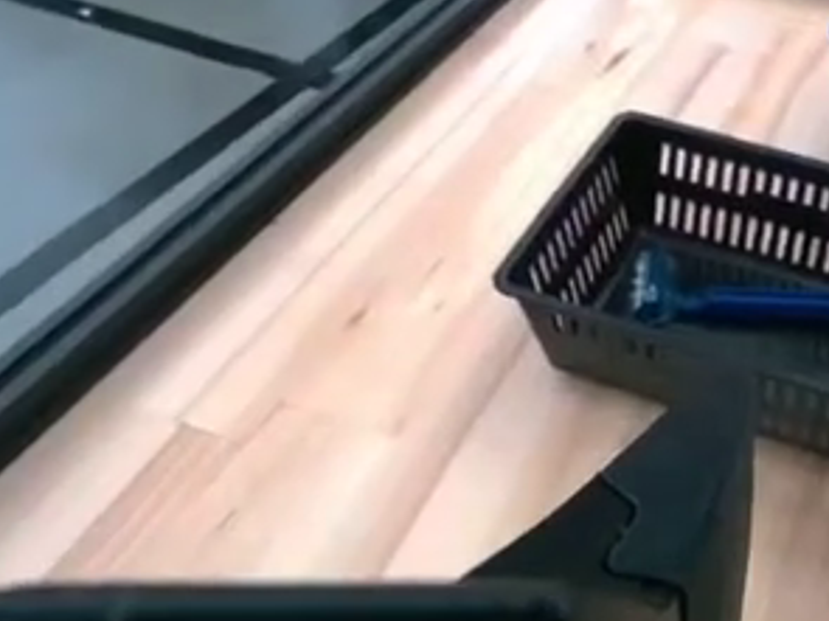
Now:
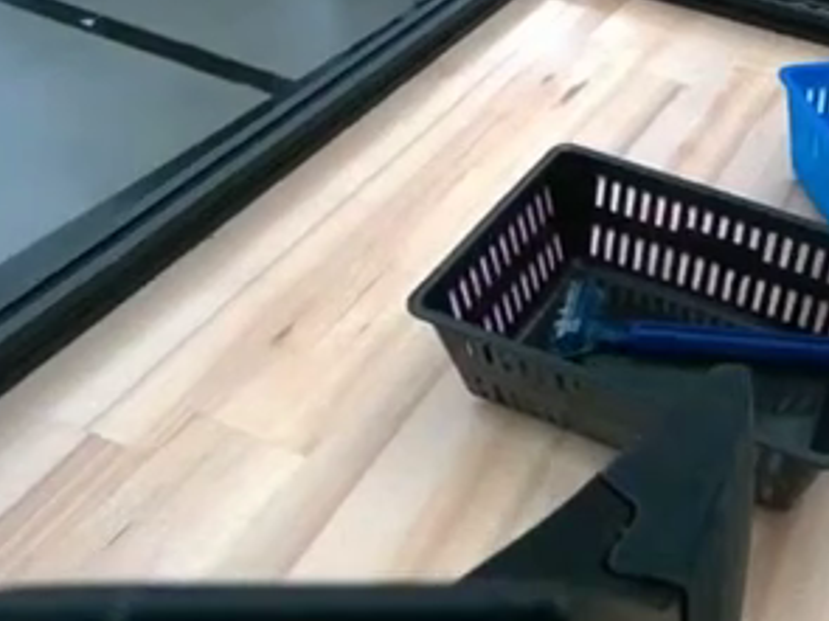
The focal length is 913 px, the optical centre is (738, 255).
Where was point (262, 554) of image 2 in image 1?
[366, 537]
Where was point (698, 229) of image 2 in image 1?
[766, 192]
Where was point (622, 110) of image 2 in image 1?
[668, 76]
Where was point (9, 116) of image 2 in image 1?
[16, 112]
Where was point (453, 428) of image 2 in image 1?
[539, 403]
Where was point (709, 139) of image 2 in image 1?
[758, 100]
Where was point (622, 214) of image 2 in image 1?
[688, 181]
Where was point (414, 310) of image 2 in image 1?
[500, 285]
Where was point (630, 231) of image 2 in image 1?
[696, 198]
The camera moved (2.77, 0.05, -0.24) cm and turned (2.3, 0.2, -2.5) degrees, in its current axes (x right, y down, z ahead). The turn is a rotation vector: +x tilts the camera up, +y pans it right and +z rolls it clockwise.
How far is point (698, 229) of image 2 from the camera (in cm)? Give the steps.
Same point in image 1: (766, 192)
Lens distortion: small
Without the rotation = (766, 192) rotated by (-2.3, -0.2, 2.5) degrees = (765, 230)
Parallax in x = 765 − 698 = 67 px
Pixels from centre = 765 − 738 = 27 px
Depth = (focal length × move right − pixels from centre × move ahead) ÷ parallax = (913 × 2.77 − 27 × (-0.24)) ÷ 67 = (2529.01 − (-6.48)) ÷ 67 = 2535.49 ÷ 67 = 37.8 cm
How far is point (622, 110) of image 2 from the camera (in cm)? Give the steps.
Same point in image 1: (668, 76)
Lens distortion: small
Without the rotation = (668, 76) rotated by (-2.3, -0.2, 2.5) degrees = (672, 111)
Parallax in x = 672 − 622 = 50 px
Pixels from centre = 672 − 738 = -66 px
Depth = (focal length × move right − pixels from centre × move ahead) ÷ parallax = (913 × 2.77 − (-66) × (-0.24)) ÷ 50 = (2529.01 − 15.84) ÷ 50 = 2513.17 ÷ 50 = 50.3 cm
